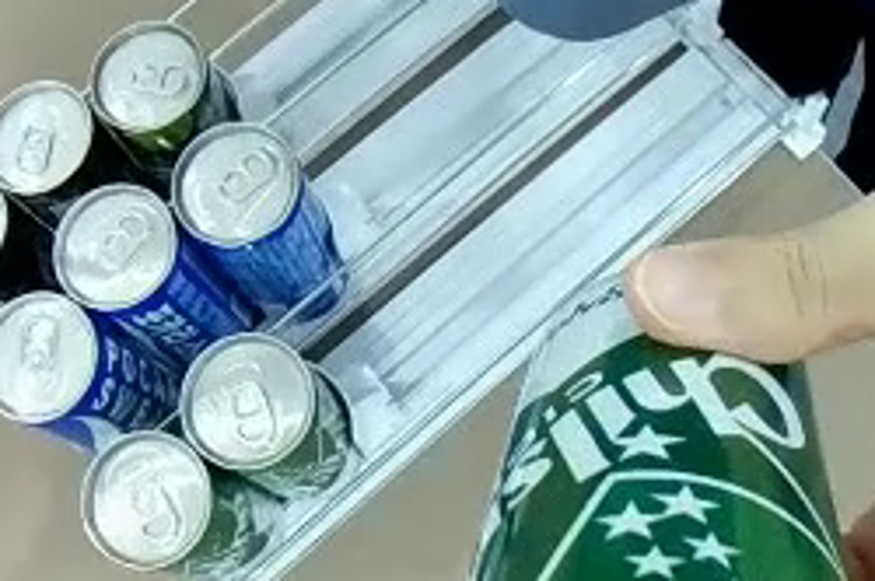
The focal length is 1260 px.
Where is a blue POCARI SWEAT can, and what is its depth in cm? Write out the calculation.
Pixel: (124, 264)
Endpoints: (100, 314), (183, 249)
Size in pixels = √((183 - 100)² + (314 - 249)²) = 105 px
Real size ≈ 4.1 cm
Distance from the camera = focal length · real size / size in pixels = 1260 · 4.1 / 105 = 49.2 cm
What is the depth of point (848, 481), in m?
0.593
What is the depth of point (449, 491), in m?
0.592
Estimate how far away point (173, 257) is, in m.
0.470
